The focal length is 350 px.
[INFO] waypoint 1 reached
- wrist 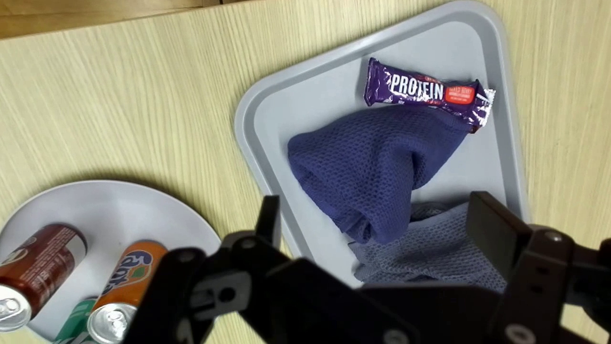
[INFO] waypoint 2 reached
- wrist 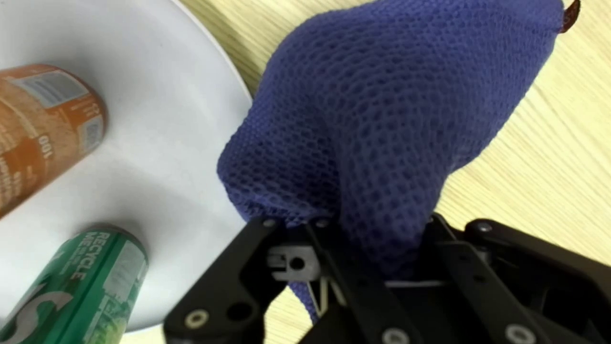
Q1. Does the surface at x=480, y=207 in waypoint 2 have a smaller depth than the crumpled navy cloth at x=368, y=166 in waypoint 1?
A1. yes

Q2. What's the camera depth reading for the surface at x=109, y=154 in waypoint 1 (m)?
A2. 0.378 m

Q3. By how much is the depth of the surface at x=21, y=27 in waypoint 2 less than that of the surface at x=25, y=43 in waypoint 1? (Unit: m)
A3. 0.144 m

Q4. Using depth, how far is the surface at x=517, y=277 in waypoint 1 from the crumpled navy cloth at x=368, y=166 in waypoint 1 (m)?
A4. 0.272 m

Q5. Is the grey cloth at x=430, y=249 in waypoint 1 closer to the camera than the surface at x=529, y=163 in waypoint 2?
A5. no

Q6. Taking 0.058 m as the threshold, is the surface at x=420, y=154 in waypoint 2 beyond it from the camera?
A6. yes

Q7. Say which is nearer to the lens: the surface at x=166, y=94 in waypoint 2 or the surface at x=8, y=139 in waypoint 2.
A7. the surface at x=8, y=139 in waypoint 2

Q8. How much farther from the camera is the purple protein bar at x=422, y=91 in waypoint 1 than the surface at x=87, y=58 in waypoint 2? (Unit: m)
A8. 0.171 m

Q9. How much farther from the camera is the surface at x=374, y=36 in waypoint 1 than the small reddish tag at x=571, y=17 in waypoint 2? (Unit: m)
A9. 0.138 m

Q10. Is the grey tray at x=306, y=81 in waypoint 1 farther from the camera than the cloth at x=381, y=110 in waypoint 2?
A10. yes

